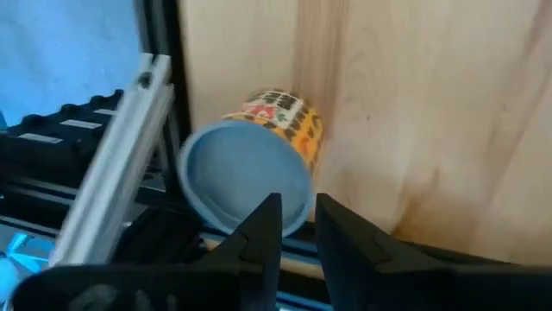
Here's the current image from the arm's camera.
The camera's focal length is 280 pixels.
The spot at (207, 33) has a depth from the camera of 0.160 meters.
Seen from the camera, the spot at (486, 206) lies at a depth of 0.156 meters.
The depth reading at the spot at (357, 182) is 0.174 meters.
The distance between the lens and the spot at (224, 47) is 0.160 meters.
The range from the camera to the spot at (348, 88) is 0.150 meters.
